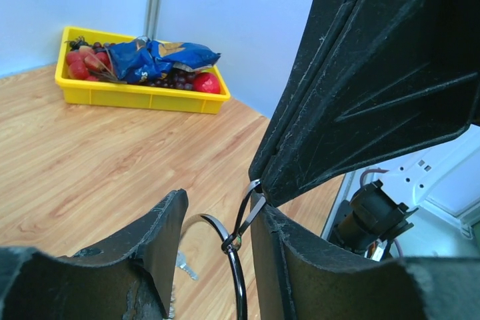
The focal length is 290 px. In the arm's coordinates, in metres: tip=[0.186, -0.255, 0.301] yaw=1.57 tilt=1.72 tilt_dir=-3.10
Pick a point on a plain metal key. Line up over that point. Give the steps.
Plain metal key: pixel (185, 266)
Where the gripper would land: below the image
Gap right in the image ~ 0.028 m
Gap up in the image ~ 0.115 m
Image right, in the arm's axes = (cos(yaw), sin(yaw)) = (cos(1.57), sin(1.57)) = (0.001, 1.000)
Image up, in the arm's axes = (-sin(yaw), cos(yaw)) = (-1.000, 0.001)
Move = gap right * image right + gap up * image up = 0.028 * (0.001, 1.000) + 0.115 * (-1.000, 0.001) = (-0.115, 0.028) m
Goal = tip + move = (0.186, -0.255) + (-0.115, 0.028) = (0.071, -0.227) m
Distance to move = sqrt((-0.115)**2 + 0.028**2) = 0.118 m
Lined up already (within 0.02 m)? 0.118 >= 0.02, so no
